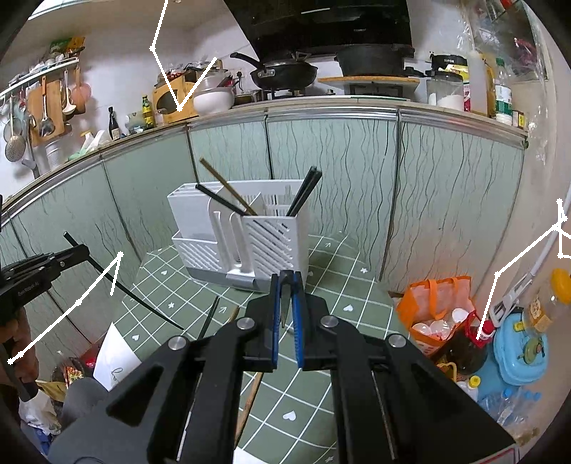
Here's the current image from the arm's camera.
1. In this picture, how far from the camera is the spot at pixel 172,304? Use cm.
37.1
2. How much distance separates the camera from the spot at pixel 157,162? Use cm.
82.0
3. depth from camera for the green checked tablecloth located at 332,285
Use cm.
38.9
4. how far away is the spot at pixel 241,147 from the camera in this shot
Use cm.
82.0
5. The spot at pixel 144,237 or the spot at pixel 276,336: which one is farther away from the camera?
spot at pixel 144,237
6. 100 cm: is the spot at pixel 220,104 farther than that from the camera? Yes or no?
No.
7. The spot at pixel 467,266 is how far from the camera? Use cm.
56.6
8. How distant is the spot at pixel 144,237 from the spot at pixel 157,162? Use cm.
33.4
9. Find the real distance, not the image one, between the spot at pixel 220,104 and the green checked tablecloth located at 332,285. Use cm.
83.8
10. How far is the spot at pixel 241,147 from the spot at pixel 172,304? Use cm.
65.2
